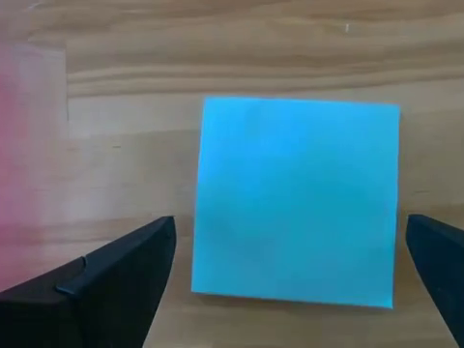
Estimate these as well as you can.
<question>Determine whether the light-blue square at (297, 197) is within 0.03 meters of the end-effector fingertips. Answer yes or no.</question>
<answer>yes</answer>
